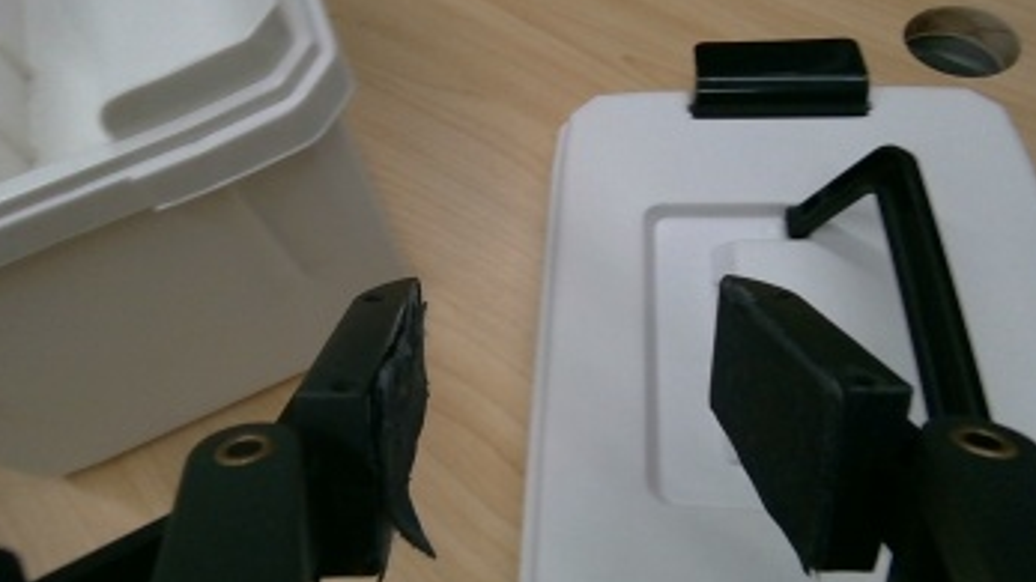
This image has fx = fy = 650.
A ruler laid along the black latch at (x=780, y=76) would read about 7 cm.
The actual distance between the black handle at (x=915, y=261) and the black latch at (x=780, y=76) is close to 13 cm.
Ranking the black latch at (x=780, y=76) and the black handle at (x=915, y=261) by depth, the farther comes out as the black latch.
